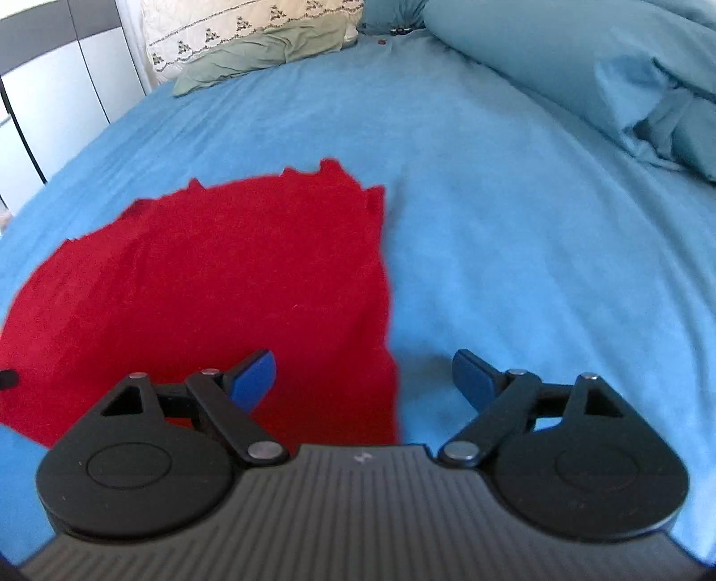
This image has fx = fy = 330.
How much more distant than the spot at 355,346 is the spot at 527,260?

0.024 metres

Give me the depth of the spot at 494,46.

0.419 metres

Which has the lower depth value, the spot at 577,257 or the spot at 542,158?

The spot at 577,257

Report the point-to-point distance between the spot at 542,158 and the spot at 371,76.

0.392 metres

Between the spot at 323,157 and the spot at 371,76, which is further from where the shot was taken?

The spot at 371,76

